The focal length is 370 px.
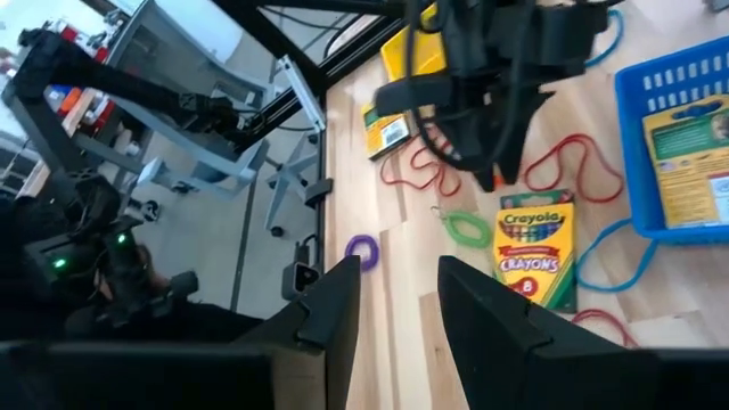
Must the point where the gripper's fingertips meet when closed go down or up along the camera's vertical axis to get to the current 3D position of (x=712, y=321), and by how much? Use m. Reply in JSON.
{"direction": "down", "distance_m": 0.060}

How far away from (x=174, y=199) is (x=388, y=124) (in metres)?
3.445

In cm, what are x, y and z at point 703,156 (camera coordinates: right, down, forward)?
(26.1, -3.9, 28.2)

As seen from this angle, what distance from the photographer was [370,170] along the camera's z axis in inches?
21.69

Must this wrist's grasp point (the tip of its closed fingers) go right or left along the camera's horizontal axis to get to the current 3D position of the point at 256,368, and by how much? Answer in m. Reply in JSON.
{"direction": "left", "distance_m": 0.021}

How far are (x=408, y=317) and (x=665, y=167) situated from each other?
26.9cm

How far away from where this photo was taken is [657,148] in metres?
0.305

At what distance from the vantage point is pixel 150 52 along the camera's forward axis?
56.49 inches

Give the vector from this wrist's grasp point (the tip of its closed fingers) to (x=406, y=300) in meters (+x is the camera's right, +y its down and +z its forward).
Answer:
(0.035, 0.085, 0.303)

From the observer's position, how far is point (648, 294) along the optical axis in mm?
278

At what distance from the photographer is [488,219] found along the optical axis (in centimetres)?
39.2

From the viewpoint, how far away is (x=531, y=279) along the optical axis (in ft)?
1.074

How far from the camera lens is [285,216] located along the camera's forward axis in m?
2.125

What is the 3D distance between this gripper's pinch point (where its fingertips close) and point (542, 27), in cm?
19.8

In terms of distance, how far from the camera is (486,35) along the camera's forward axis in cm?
25.7

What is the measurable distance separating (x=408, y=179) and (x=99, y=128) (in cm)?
379.5

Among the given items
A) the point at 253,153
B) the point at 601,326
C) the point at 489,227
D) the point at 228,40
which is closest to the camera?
the point at 601,326

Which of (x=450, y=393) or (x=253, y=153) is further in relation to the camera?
(x=253, y=153)

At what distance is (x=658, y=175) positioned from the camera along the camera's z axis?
296mm

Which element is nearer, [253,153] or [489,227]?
[489,227]

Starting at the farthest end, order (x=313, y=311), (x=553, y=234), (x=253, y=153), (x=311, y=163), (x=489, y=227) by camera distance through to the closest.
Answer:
(x=311, y=163)
(x=253, y=153)
(x=489, y=227)
(x=553, y=234)
(x=313, y=311)

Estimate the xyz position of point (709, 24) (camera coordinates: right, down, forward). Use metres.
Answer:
(0.315, -0.167, 0.337)

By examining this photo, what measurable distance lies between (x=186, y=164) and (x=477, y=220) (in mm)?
1703

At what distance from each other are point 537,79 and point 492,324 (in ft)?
0.793

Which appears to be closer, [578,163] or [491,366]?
[491,366]

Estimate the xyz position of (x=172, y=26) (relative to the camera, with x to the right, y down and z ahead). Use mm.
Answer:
(-787, -738, 1497)

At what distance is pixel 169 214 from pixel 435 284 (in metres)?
3.537
